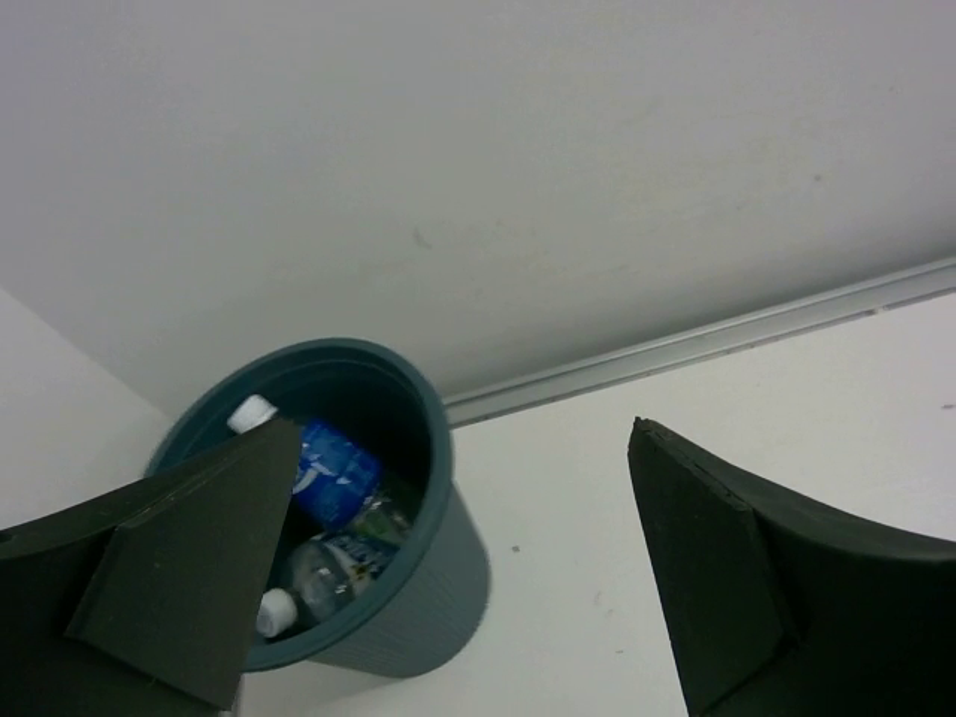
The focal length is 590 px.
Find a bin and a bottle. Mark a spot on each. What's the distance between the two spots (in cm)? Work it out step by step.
Bin: at (410, 623), depth ≈ 38.9 cm
Bottle: at (330, 568), depth ≈ 44.0 cm
Gap across the image ≈ 6.9 cm
Depth gap = 44.0 - 38.9 = 5.1 cm
Total distance = √(gap across the image² + depth gap²) = √(6.9² + 5.1²) = 8.6 cm
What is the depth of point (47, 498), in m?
0.51
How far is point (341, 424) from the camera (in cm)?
50.0
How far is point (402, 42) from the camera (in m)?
0.44
